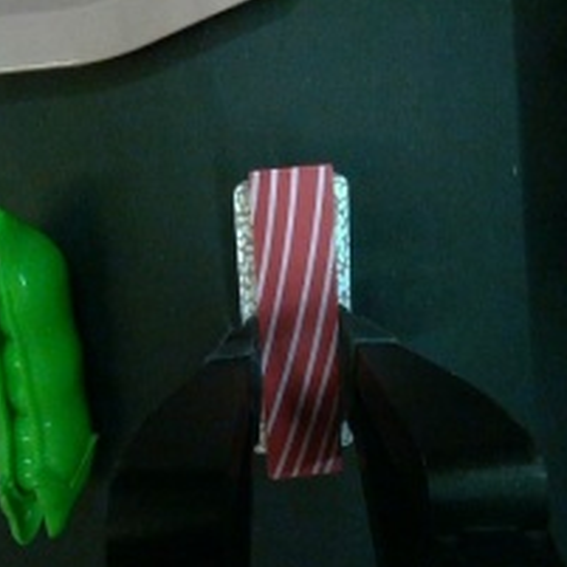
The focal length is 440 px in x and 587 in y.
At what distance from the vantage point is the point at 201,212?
0.510ft

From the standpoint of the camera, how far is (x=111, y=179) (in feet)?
0.504

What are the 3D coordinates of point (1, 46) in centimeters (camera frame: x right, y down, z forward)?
(-9.1, -5.7, 14.0)

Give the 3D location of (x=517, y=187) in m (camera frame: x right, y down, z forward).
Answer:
(0.081, -0.025, 0.154)

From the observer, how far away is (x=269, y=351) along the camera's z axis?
0.423 ft

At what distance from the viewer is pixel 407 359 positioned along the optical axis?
0.105m

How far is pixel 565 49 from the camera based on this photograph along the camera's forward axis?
0.485ft

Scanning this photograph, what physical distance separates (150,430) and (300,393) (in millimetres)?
56

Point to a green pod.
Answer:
(23,376)

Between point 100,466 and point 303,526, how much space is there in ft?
0.266

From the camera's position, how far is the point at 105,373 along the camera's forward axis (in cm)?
16.5

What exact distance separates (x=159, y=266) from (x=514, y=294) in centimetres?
12.7

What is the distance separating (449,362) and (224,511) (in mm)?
115

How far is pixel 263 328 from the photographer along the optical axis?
0.128 metres

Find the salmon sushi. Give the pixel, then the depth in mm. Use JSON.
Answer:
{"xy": [297, 263], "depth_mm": 127}

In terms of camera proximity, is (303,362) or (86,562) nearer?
(303,362)

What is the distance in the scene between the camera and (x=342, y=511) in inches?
6.71
